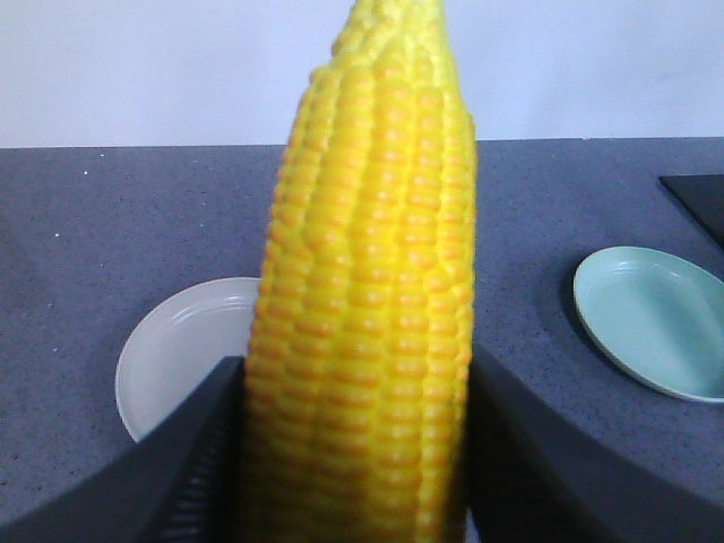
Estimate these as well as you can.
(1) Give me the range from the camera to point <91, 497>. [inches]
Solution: 2.7 in.
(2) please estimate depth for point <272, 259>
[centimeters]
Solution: 10.2 cm.
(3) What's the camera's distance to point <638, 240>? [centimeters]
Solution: 69.7 cm.
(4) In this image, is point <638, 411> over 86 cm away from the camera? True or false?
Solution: False.
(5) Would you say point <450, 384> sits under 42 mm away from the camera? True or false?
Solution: False.
